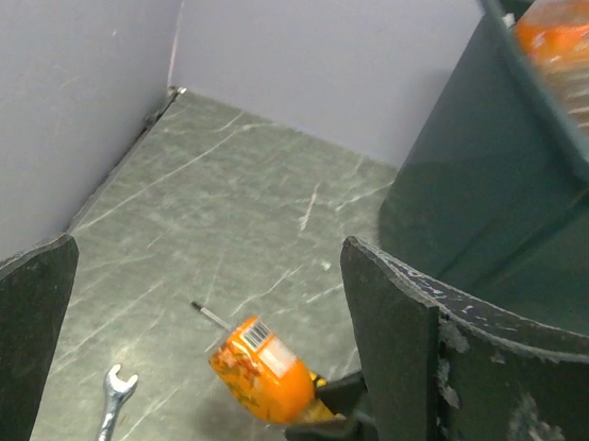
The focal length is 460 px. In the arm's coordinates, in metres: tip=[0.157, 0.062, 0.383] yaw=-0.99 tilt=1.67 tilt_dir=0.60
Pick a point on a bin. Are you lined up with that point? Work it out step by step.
Bin: pixel (514, 217)
Spot straight below the gripper: below the picture
Error right in the picture: about 0.266 m
Error up in the picture: about 0.154 m
Picture right, in the arm's axes = (cos(yaw), sin(yaw)) = (cos(-0.99), sin(-0.99)) = (0.549, -0.836)
Picture up, in the arm's axes = (-sin(yaw), cos(yaw)) = (0.836, 0.549)
Move = error right * picture right + error up * picture up = 0.266 * (0.549, -0.836) + 0.154 * (0.836, 0.549) = (0.275, -0.138) m
New position = tip + move = (0.157, 0.062) + (0.275, -0.138) = (0.432, -0.076) m
Distance to move = sqrt(0.275^2 + (-0.138)^2) = 0.308 m
Lined up (within 0.02 m)? 0.308 >= 0.02, so no
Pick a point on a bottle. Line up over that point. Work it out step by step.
Bottle: pixel (573, 39)
Spot straight below the gripper: below the picture
Error right in the picture: about 0.284 m
Error up in the picture: about 0.248 m
Picture right, in the arm's axes = (cos(yaw), sin(yaw)) = (cos(-0.99), sin(-0.99)) = (0.549, -0.836)
Picture up, in the arm's axes = (-sin(yaw), cos(yaw)) = (0.836, 0.549)
Move = error right * picture right + error up * picture up = 0.284 * (0.549, -0.836) + 0.248 * (0.836, 0.549) = (0.363, -0.101) m
New position = tip + move = (0.157, 0.062) + (0.363, -0.101) = (0.520, -0.039) m
Distance to move = sqrt(0.363^2 + (-0.101)^2) = 0.377 m
Lined up before moving (within 0.02 m)? 0.377 >= 0.02, so no
